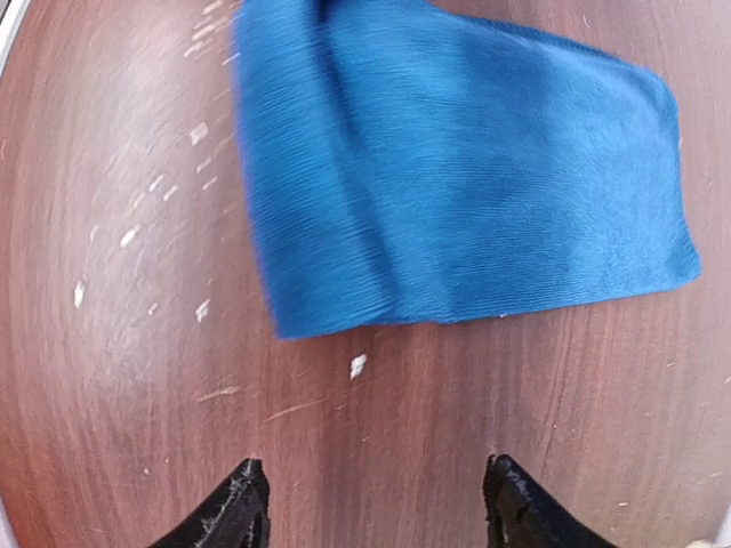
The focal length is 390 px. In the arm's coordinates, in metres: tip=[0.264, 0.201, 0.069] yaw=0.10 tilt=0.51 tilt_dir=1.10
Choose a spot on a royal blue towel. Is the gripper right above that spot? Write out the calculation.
Royal blue towel: pixel (450, 168)
Where the gripper would land: (333, 408)
Offset right in the picture: about 0.046 m
Offset up in the picture: about 0.096 m
Picture right, in the arm's axes = (cos(yaw), sin(yaw)) = (cos(0.10), sin(0.10)) = (0.995, 0.100)
Picture up, in the arm's axes = (-sin(yaw), cos(yaw)) = (-0.100, 0.995)
Move = offset right * picture right + offset up * picture up = 0.046 * (0.995, 0.100) + 0.096 * (-0.100, 0.995) = (0.036, 0.100) m
New position = tip + move = (0.264, 0.201) + (0.036, 0.100) = (0.300, 0.301) m
Length of the move = sqrt(0.036^2 + 0.100^2) = 0.106 m
Lined up (within 0.02 m)? 0.106 >= 0.02, so no
